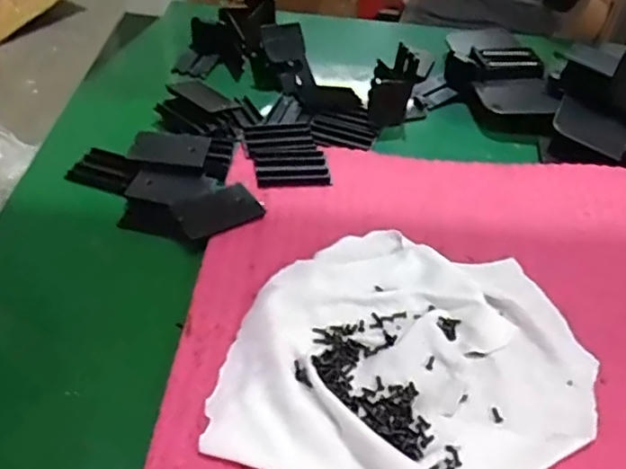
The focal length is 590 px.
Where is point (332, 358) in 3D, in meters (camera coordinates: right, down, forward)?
(0.010, 0.067, 0.317)

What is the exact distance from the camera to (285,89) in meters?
0.520

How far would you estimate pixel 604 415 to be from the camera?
0.313 metres

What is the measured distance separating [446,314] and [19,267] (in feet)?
0.835

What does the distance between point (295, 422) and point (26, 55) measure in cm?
203.1

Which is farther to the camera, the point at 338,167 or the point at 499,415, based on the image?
the point at 338,167

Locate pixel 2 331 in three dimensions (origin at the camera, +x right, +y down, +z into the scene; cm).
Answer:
(-16.9, 5.3, 32.4)

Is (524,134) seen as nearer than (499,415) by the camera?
No

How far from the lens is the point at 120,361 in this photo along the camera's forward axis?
1.052 feet

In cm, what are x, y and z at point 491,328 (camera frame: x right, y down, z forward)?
(10.2, 5.4, 34.0)

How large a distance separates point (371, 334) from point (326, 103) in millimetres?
247

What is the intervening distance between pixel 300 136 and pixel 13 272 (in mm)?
226

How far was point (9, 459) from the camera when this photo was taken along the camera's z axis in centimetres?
28.0

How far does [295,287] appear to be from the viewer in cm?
34.5

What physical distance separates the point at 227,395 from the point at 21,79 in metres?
1.872

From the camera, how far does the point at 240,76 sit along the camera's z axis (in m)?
0.547

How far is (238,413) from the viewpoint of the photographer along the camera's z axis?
0.292 meters

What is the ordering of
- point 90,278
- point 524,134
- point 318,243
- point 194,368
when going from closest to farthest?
point 194,368
point 90,278
point 318,243
point 524,134

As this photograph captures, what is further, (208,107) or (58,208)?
(208,107)

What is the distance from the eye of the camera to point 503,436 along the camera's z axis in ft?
0.974

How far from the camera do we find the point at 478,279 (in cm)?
36.1

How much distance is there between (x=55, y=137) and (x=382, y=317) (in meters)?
0.291

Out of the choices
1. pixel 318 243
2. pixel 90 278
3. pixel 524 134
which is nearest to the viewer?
pixel 90 278
